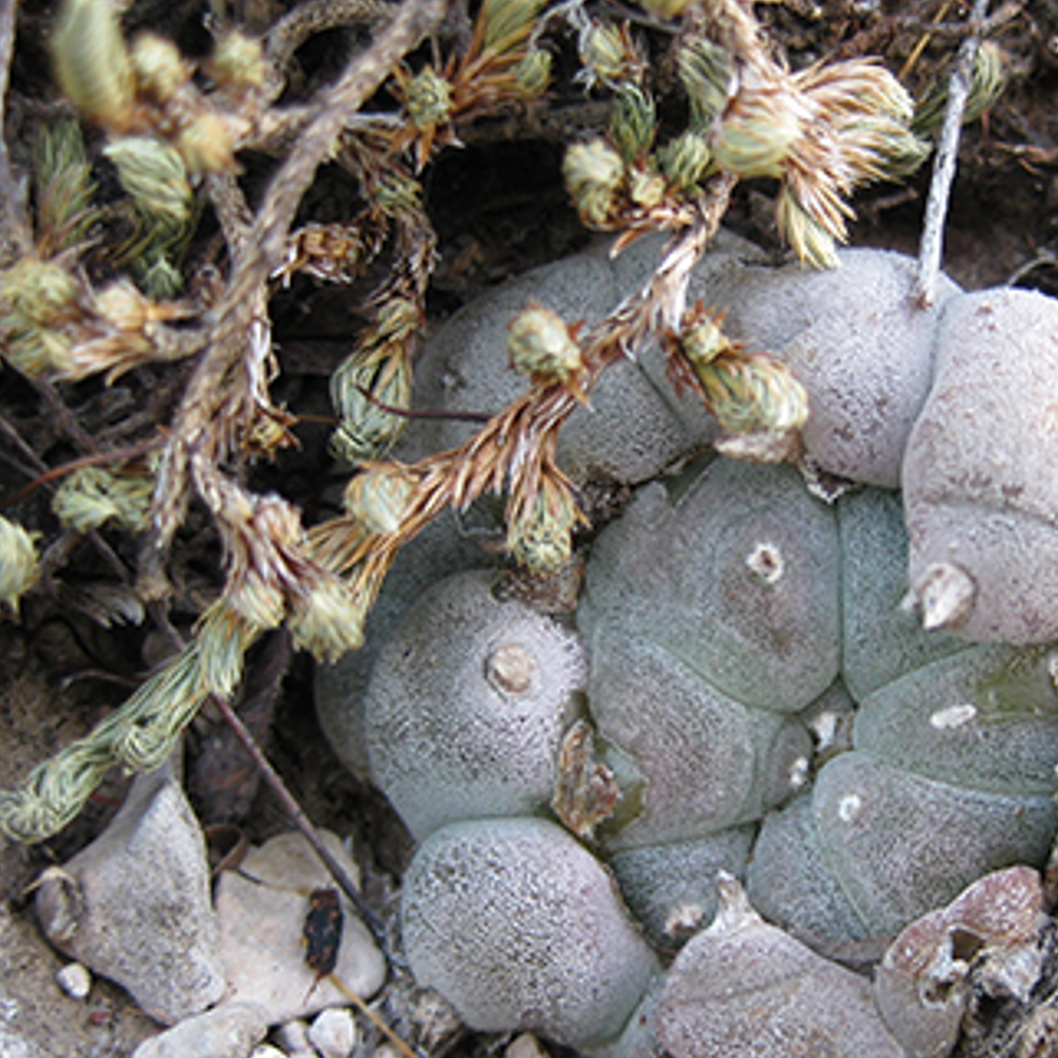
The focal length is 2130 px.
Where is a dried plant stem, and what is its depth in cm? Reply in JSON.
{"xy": [954, 136], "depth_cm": 17.0}
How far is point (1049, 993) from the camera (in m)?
0.165
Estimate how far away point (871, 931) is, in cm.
16.9
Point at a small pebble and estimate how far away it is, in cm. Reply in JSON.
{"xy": [199, 1053], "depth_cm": 16.3}
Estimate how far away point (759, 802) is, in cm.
17.4
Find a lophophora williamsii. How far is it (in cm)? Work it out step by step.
Location: (763, 687)
Endpoints: (552, 1036), (1013, 291)
Size in pixels = √((1013 − 552)² + (1036 − 291)²) = 876 px
Real size ≈ 6.9 cm
Distance from the camera = focal length × real size ÷ size in pixels = 2130 × 6.9 ÷ 876 = 16.8 cm
